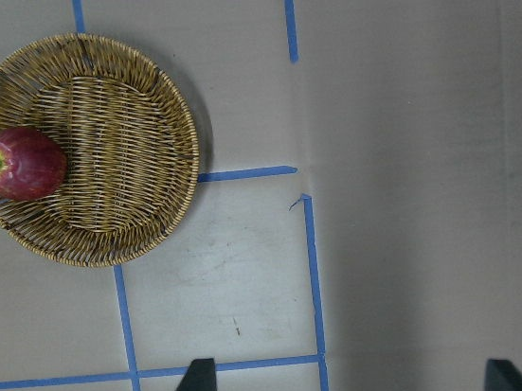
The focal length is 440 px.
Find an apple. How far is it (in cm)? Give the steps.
Location: (31, 160)
Edge pixels: (32, 128), (32, 199)
Size in the image = 199 − 128 = 71 px
Actual size ≈ 7.4 cm
Depth = focal length × actual size / size in the image = 440 × 7.4 / 71 = 45.9 cm
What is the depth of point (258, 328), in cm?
54.9
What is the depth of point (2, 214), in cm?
49.0
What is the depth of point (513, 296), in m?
0.546
